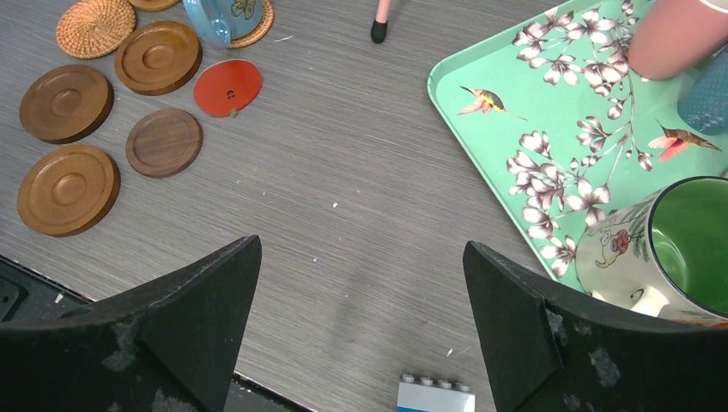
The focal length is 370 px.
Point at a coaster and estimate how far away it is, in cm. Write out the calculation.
Location: (71, 182)
Edge pixels: (31, 228), (105, 154)
Size in the image = sqrt((105 - 31)^2 + (228 - 154)^2) = 105 px
Actual size ≈ 10.9 cm
Depth = focal length * actual size / size in the image = 370 * 10.9 / 105 = 38.4 cm
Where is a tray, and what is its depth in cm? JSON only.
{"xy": [569, 163], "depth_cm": 39.7}
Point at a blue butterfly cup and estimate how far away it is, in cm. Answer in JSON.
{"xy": [226, 19], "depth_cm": 42.4}
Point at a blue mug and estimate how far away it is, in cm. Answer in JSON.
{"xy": [704, 103], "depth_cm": 37.6}
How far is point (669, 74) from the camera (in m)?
0.408
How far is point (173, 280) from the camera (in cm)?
9.8
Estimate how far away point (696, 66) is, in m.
0.414
